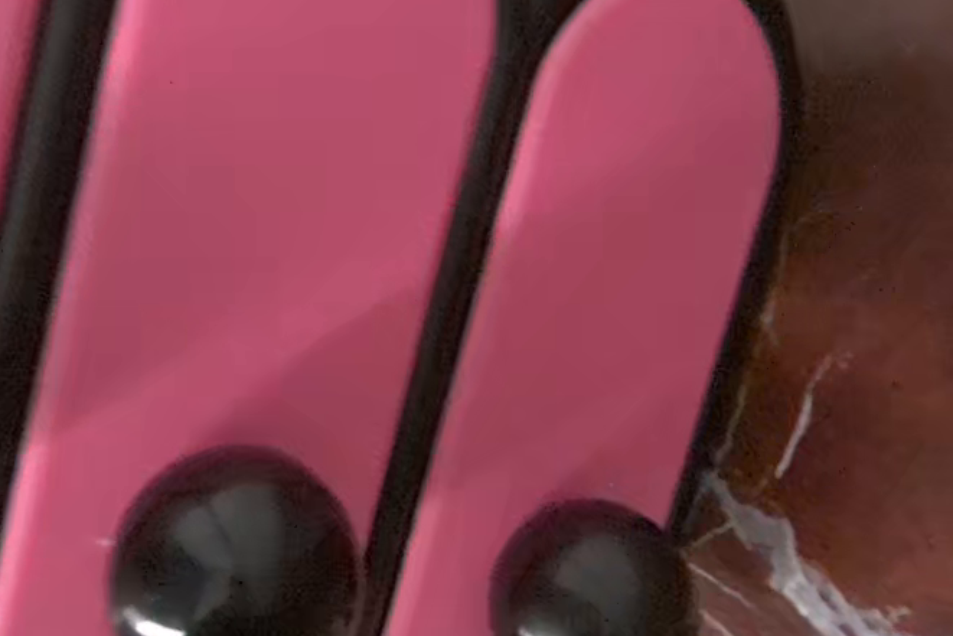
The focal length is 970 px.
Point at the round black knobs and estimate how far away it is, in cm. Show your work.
Position in the image: (232, 581)
Edge pixels: (108, 586), (356, 586)
Size in pixels = 356 - 108 = 248 px
Real size: about 3.0 cm
Distance from the camera = focal length * real size / size in pixels = 970 * 3.0 / 248 = 11.7 cm
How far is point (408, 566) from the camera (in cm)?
14.4
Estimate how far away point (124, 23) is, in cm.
11.1
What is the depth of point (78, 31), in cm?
11.0
